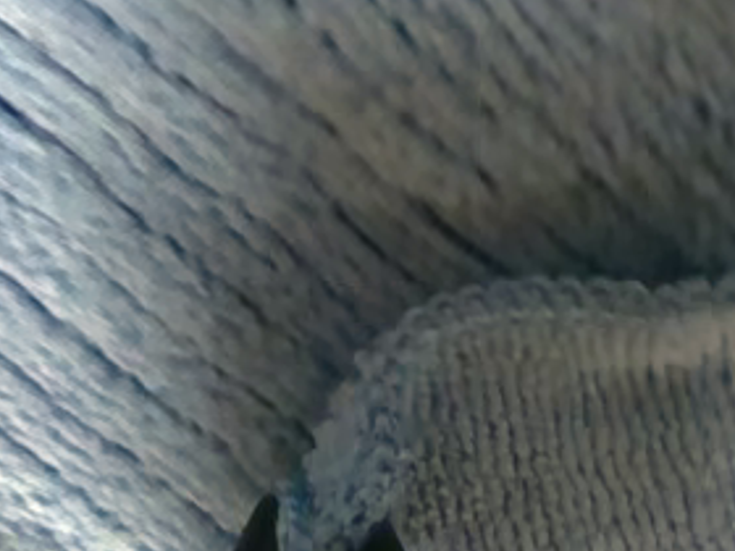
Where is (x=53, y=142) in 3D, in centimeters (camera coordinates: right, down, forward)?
(-3.3, -1.4, 8.6)

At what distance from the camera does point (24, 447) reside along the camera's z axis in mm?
96

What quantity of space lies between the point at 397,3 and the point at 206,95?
0.022m

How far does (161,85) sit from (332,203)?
0.022 metres

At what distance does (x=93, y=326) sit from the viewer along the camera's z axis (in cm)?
9.2

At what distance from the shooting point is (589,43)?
0.291 ft

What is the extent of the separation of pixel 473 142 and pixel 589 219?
15 mm

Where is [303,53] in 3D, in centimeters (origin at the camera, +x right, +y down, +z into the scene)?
(-0.7, -2.3, 8.6)

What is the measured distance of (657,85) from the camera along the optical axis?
0.297 ft

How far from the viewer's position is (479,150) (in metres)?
0.091

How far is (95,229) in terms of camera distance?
0.089 m

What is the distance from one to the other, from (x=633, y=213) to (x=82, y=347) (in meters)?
0.062

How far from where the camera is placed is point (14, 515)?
0.098m

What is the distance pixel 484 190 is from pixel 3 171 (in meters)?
0.051

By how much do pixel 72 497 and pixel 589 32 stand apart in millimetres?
77

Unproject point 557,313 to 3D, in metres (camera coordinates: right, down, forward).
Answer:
(0.020, 0.004, 0.092)

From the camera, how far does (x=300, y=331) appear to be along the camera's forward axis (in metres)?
0.095

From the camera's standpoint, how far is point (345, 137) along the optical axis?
8.9 cm
